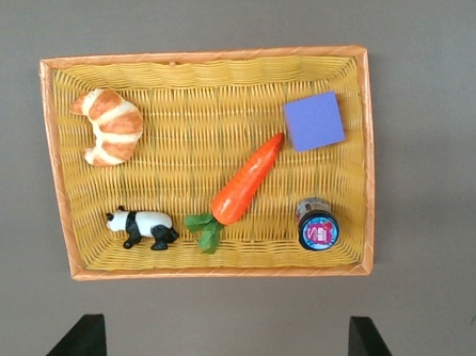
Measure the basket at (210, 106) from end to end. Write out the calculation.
Actual span: about 39.7 cm
Opposite edges: (52, 168), (373, 159)
Span in pixels = sqrt((373 - 52)^2 + (168 - 159)^2) = 321 px
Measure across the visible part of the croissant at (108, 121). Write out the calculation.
Actual span: about 9.6 cm
Opposite edges: (99, 89), (121, 162)
Span in pixels = sqrt((121 - 99)^2 + (162 - 89)^2) = 76 px
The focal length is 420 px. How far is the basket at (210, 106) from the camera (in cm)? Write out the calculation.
Depth = focal length * actual span / span in pixels = 420 * 39.7 / 321 = 51.9 cm
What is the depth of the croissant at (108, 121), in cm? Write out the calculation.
Depth = focal length * actual span / span in pixels = 420 * 9.6 / 76 = 53.1 cm
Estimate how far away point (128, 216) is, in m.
0.560
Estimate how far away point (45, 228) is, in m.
0.599
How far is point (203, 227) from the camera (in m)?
0.569
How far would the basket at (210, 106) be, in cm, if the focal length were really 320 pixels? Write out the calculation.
Depth = focal length * actual span / span in pixels = 320 * 39.7 / 321 = 39.6 cm
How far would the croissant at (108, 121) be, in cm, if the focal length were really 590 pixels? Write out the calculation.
Depth = focal length * actual span / span in pixels = 590 * 9.6 / 76 = 74.5 cm
